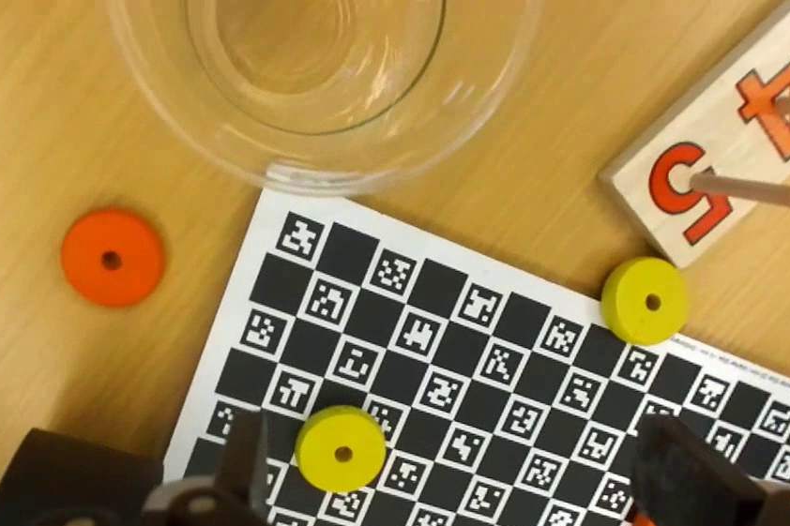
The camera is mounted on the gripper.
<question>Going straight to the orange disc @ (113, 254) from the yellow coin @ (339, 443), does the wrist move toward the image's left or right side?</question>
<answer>Left.</answer>
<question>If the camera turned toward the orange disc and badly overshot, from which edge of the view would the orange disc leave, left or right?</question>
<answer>Right.</answer>
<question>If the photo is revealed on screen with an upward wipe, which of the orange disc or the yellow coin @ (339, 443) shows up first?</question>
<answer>The yellow coin.</answer>
